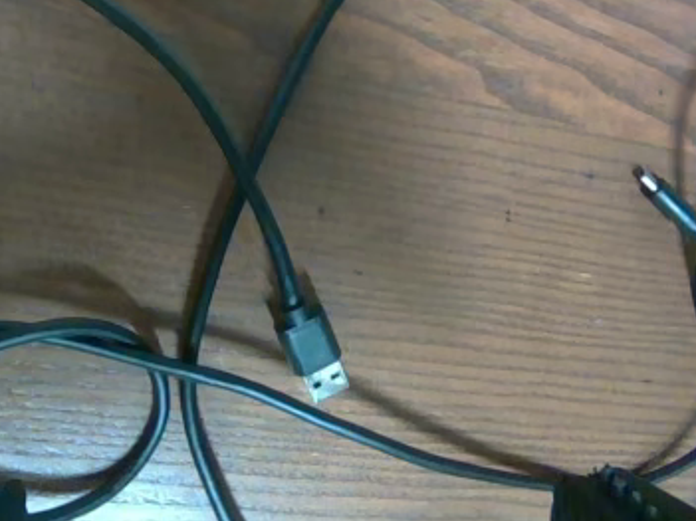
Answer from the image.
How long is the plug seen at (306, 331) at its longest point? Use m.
0.029 m.
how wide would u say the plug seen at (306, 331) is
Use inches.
0.6 in.
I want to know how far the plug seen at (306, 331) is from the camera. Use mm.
189 mm.
